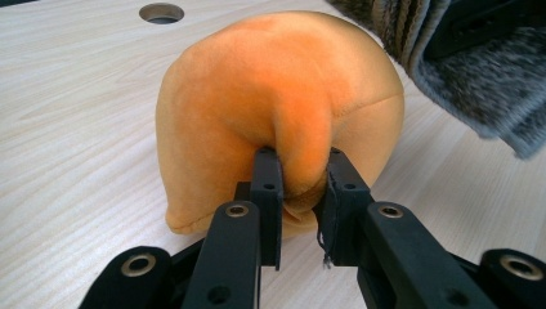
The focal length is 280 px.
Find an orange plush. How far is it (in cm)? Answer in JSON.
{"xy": [283, 110], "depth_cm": 8.5}
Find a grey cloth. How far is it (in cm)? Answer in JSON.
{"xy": [464, 83], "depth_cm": 13.3}
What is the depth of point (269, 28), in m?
0.103
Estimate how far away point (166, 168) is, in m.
0.121
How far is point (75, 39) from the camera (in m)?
0.274
